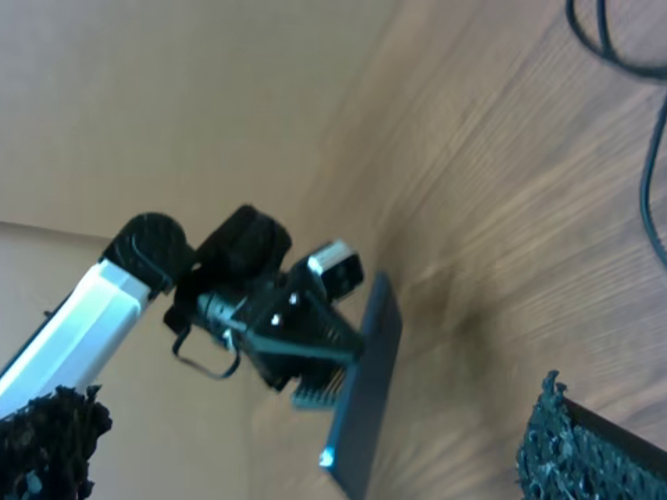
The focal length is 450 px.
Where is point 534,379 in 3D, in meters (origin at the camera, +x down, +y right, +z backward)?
(0.097, 0.149, -0.342)

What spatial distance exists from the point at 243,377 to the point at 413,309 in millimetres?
698

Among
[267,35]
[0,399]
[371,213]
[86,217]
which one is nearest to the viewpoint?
[0,399]

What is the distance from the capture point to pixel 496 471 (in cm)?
36.2

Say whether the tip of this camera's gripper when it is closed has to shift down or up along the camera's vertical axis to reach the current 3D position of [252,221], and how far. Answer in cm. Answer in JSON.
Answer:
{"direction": "up", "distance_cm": 6.2}

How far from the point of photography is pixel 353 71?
712 millimetres

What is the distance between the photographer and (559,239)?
1.113 feet

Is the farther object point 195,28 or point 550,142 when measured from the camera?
point 195,28

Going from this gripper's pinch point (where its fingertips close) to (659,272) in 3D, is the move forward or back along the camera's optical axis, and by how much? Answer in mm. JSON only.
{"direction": "forward", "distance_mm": 180}

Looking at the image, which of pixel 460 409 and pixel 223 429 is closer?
pixel 460 409

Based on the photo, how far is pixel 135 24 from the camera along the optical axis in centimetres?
60.8

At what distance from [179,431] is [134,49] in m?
0.769

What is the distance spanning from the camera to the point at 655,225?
0.279 metres

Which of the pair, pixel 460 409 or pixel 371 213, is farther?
pixel 371 213

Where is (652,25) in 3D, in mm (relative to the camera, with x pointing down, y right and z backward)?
(-145, 206, -297)

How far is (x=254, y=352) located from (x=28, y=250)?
943 mm

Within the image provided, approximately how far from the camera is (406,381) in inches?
19.05

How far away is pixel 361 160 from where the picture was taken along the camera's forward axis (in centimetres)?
65.3

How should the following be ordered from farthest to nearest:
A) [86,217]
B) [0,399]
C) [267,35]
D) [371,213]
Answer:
[86,217] > [267,35] > [371,213] > [0,399]

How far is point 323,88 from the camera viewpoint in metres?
0.734

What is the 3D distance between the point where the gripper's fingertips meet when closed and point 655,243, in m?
0.268

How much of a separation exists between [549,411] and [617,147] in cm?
28.1

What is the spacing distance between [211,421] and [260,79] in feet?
2.434

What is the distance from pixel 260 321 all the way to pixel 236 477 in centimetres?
80.9

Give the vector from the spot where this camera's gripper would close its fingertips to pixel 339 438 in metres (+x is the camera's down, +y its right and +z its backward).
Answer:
(0.083, 0.008, -0.187)

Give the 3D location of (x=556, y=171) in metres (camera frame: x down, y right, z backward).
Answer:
(-0.060, 0.169, -0.350)

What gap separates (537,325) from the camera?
13.64 inches
